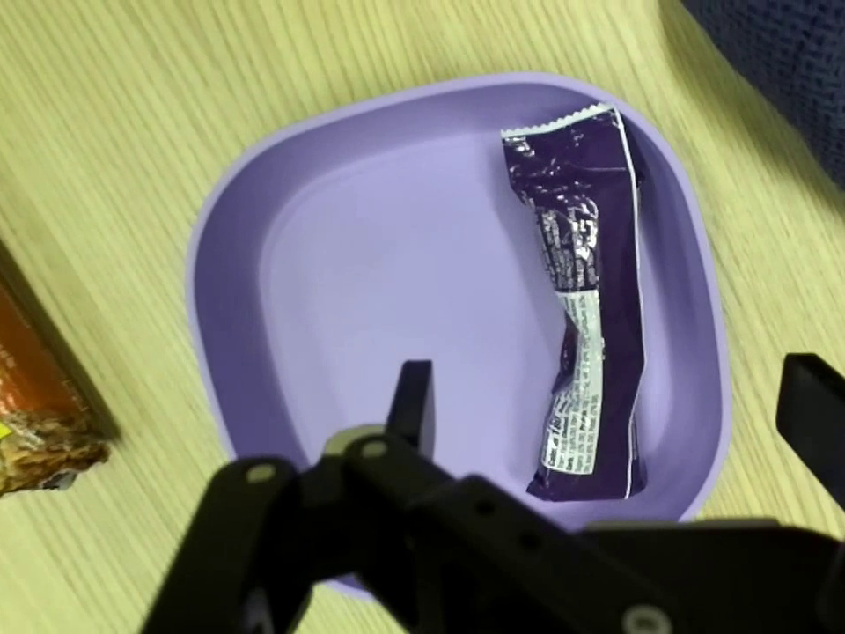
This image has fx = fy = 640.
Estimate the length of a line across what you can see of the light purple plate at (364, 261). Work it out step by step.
True span ≈ 18.3 cm
Opposite edges: (193, 332), (715, 286)
Span in pixels = √((715 − 193)² + (332 − 286)²) = 524 px
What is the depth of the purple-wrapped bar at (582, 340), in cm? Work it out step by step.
True span ≈ 13.8 cm
Opposite edges: (566, 116), (594, 498)
Span in pixels = √((594 − 566)² + (498 − 116)²) = 383 px
Depth = focal length × true span ÷ span in pixels = 640 × 13.8 ÷ 383 = 23.1 cm
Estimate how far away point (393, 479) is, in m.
0.102
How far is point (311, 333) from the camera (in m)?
0.257
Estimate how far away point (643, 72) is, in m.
0.237
